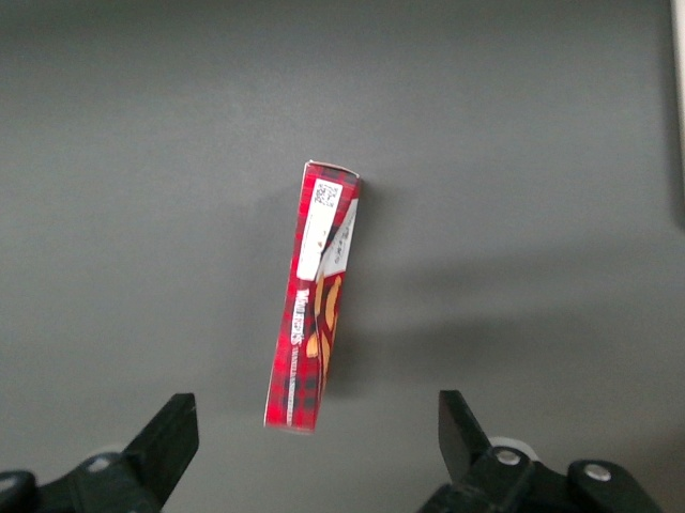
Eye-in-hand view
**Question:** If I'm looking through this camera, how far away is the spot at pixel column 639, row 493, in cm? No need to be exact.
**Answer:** 9 cm from the camera.

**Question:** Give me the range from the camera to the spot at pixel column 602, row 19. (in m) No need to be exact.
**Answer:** Approximately 0.37 m.

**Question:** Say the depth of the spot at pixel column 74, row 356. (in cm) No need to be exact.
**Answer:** I'd say 44 cm.

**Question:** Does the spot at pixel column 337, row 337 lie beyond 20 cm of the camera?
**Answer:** yes

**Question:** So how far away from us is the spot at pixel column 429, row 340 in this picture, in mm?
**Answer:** Estimated at 416 mm.

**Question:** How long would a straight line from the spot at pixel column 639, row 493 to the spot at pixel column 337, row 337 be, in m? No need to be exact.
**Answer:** About 0.34 m.

